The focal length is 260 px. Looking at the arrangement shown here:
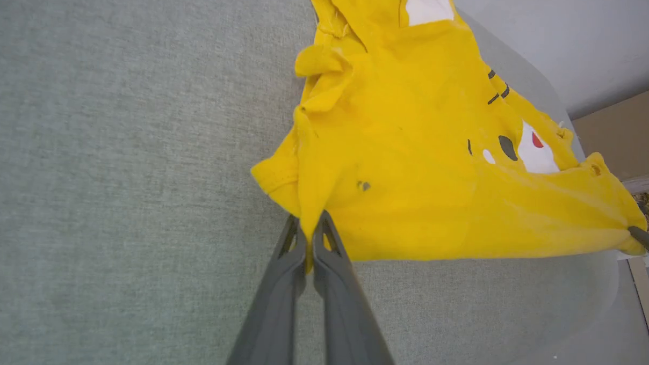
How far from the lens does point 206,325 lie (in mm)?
124

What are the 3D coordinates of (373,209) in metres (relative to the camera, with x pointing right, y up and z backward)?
(0.028, -0.016, -0.153)

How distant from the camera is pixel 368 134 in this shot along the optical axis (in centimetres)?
16.8

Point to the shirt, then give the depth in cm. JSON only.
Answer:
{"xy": [417, 170], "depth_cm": 17.5}

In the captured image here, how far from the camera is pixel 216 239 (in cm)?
12.9

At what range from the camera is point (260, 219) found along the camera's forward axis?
0.140 m

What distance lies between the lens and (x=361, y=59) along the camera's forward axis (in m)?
0.189

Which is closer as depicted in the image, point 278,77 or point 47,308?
point 47,308

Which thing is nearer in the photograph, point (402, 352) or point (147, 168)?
point (147, 168)

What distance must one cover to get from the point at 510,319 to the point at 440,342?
0.103m

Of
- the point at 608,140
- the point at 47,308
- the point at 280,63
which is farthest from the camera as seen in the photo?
the point at 608,140

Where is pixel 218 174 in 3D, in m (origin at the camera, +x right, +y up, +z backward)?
(-0.053, 0.004, -0.133)

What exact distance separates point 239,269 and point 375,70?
6.43 inches

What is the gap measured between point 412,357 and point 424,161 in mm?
140

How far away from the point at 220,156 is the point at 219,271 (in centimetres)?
5.7

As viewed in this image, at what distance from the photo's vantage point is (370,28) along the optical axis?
0.663 ft

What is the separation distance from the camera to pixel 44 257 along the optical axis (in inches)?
3.82

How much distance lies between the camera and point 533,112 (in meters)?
0.320
